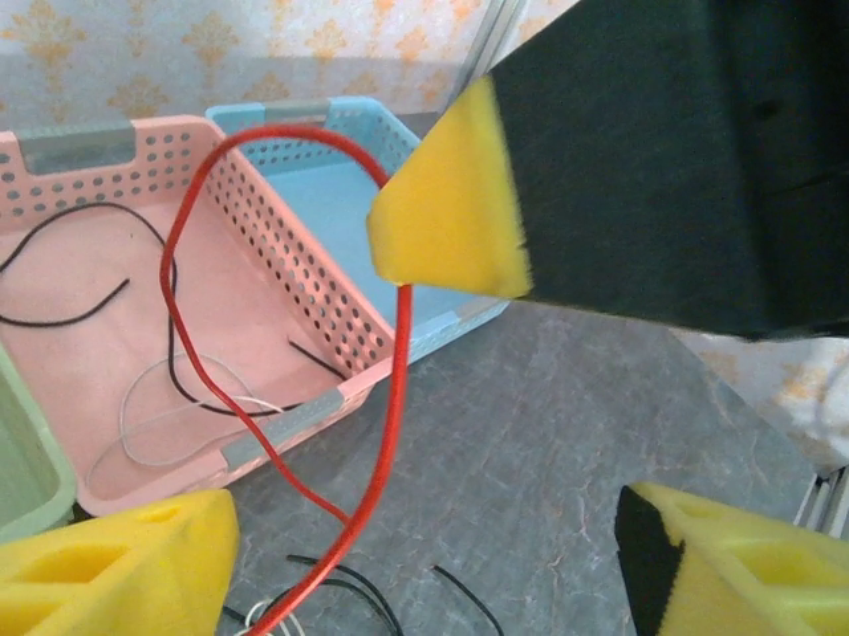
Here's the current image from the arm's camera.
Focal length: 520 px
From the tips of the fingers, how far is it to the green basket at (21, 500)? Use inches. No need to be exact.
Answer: Approximately 12 inches
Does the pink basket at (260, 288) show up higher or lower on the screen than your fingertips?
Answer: Higher
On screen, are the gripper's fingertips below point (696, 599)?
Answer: No
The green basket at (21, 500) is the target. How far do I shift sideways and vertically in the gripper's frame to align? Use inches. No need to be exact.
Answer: Left 9 inches, then down 6 inches
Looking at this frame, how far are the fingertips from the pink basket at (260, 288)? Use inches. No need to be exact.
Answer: Approximately 16 inches
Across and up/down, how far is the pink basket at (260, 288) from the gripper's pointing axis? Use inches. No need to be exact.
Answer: Left 6 inches, then down 4 inches
